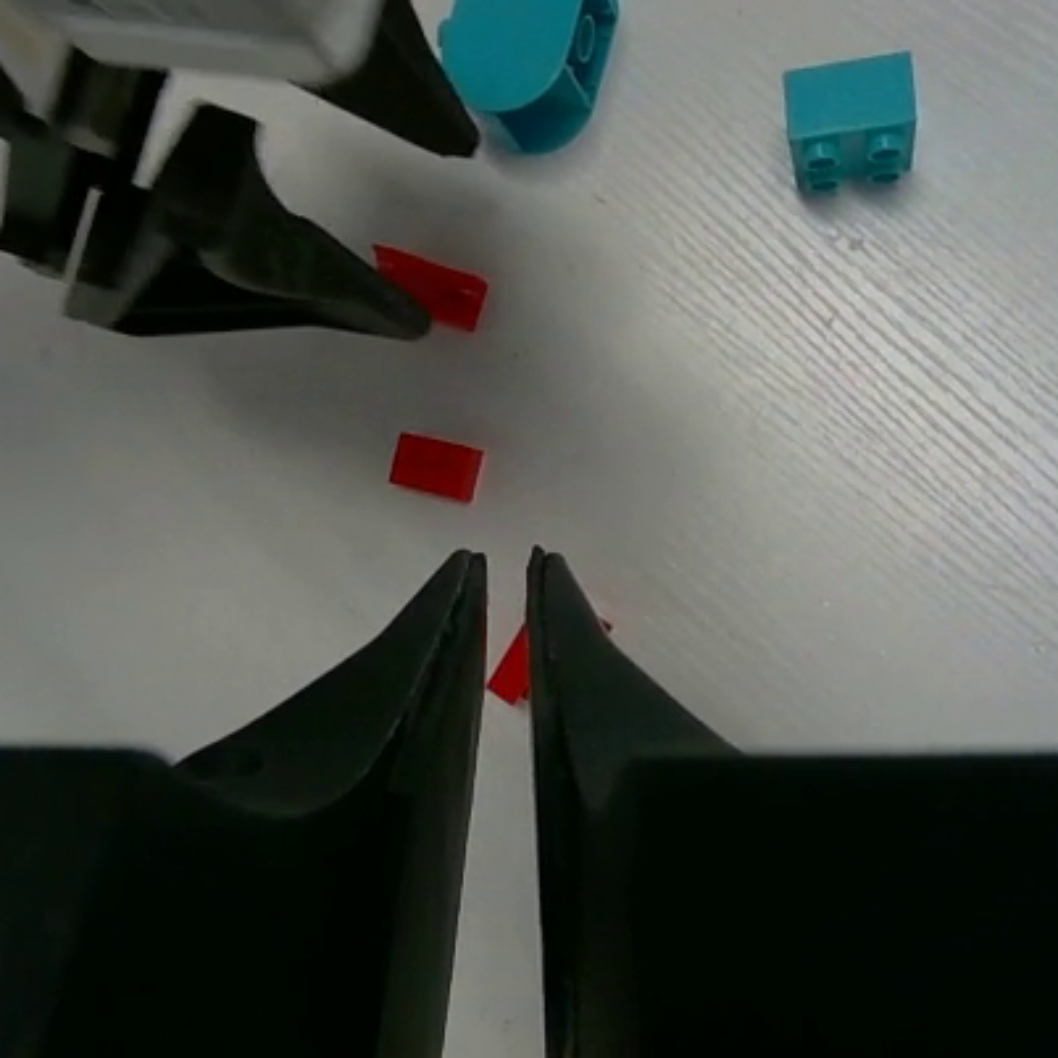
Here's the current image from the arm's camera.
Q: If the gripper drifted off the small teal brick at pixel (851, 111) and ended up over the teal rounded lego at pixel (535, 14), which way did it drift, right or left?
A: left
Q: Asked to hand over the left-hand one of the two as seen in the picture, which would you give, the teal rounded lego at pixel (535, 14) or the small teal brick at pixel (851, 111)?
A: the teal rounded lego
